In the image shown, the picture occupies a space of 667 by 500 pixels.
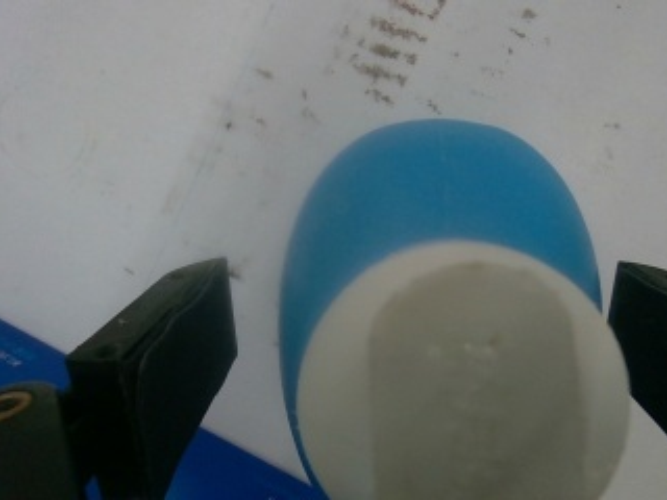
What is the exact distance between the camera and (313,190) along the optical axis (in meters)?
0.23

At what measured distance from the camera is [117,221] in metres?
0.25

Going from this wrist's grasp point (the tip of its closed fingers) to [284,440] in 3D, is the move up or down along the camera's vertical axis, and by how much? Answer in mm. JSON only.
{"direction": "down", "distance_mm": 95}

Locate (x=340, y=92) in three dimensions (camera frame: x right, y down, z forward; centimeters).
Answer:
(0.4, -7.8, 22.6)

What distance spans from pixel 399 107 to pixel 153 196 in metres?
0.14

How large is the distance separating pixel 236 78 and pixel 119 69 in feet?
0.20

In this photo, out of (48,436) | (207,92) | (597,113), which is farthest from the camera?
(207,92)

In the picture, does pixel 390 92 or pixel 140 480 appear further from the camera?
pixel 390 92

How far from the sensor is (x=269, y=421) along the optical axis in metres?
0.24

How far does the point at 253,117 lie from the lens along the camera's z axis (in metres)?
0.23

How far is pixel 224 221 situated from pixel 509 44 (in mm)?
168

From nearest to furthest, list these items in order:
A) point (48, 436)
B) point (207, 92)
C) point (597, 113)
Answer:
point (48, 436)
point (597, 113)
point (207, 92)

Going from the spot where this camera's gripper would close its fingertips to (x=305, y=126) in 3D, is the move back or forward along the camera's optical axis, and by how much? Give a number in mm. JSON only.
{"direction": "forward", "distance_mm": 118}

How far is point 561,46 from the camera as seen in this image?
209 millimetres

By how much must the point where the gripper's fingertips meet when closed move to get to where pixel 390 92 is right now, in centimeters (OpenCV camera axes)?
(0.9, -8.6, 11.0)

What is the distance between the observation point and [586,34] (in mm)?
206

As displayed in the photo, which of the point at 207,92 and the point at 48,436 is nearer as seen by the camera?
the point at 48,436

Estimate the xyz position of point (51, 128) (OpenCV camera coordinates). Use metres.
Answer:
(-0.148, -0.064, 0.250)

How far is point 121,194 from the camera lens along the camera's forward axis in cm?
24.7

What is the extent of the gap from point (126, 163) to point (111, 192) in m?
0.02

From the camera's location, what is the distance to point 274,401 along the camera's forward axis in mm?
244

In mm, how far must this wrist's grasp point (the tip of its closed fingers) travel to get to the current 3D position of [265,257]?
137

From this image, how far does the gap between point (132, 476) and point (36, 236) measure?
23.0 cm

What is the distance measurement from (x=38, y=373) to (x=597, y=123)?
0.30 metres

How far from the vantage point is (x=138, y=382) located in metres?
0.07

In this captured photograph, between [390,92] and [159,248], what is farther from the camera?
[159,248]

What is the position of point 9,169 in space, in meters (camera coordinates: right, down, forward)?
(-0.172, -0.043, 0.256)
